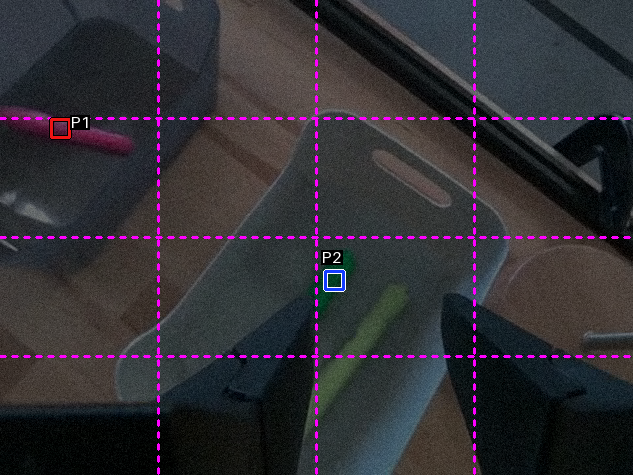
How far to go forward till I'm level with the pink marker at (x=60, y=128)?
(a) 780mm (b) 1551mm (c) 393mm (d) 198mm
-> d
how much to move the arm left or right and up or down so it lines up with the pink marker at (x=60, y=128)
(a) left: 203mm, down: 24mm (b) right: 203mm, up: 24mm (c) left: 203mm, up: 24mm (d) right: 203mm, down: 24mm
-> c
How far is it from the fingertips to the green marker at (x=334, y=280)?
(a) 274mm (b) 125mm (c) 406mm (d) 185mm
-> d
